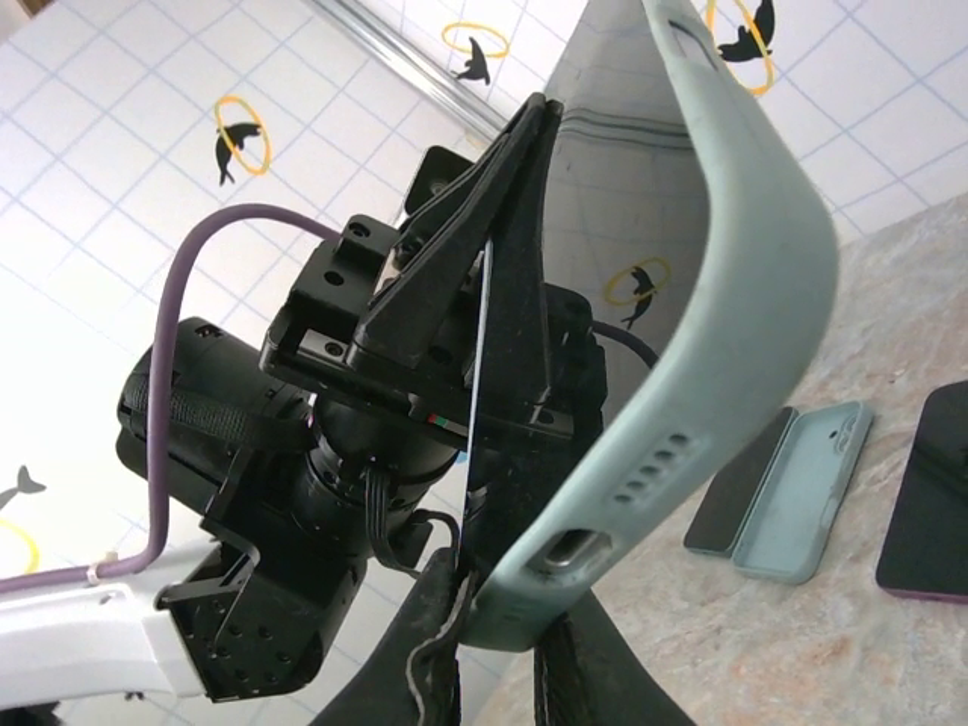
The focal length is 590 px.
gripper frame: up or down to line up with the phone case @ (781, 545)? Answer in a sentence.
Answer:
It's down.
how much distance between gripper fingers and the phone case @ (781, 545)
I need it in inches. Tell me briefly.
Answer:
About 15.9 inches straight-line.
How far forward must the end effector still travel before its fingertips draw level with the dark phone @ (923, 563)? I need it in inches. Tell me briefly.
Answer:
Roughly 6.7 inches.
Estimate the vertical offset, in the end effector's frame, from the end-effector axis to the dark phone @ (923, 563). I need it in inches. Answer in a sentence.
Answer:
Shift 6.4 inches down.
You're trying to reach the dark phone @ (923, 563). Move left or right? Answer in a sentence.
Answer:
I'm going with right.
